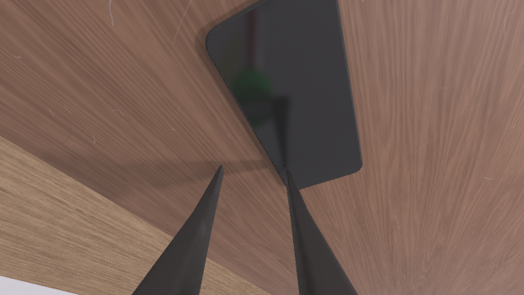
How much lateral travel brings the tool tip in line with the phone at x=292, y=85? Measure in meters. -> 0.028 m to the right.
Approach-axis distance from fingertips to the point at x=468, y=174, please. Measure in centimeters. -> Roughly 1.6 cm.
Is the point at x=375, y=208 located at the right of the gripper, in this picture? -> Yes.
